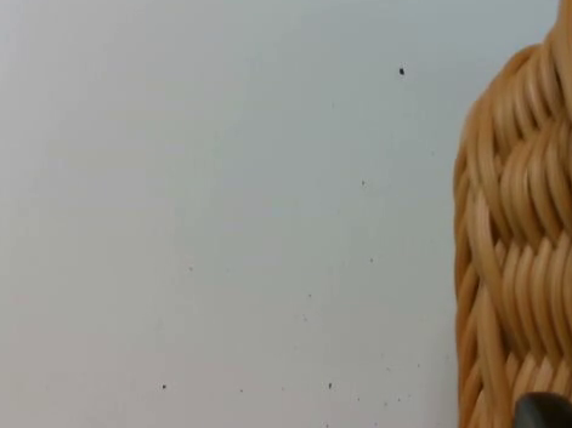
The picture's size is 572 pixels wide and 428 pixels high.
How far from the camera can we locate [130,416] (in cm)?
19.9

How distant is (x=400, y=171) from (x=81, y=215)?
114 mm

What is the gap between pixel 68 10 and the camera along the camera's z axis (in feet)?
0.741

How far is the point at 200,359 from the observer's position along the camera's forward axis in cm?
21.3

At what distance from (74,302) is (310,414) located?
7.5cm

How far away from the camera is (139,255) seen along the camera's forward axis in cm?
21.3

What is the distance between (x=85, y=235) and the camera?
20.8 cm

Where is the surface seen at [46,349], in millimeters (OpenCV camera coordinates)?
(-61, 35, 195)

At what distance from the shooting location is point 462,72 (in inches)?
11.77

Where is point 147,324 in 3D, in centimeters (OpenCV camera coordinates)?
(-3.8, 3.1, 20.9)

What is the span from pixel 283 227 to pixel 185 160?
37mm

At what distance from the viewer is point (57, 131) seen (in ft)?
0.699

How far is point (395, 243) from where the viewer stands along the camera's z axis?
25.4 cm

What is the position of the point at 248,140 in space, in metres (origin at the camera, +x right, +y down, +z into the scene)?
(-0.012, -0.024, 0.242)

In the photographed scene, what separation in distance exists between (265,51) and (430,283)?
97 millimetres

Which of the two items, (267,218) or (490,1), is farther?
(490,1)

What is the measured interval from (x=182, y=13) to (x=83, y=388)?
122 millimetres

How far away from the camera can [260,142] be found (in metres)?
0.244

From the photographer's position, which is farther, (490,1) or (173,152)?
(490,1)

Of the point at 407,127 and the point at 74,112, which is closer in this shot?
the point at 74,112

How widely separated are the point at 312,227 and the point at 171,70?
66mm
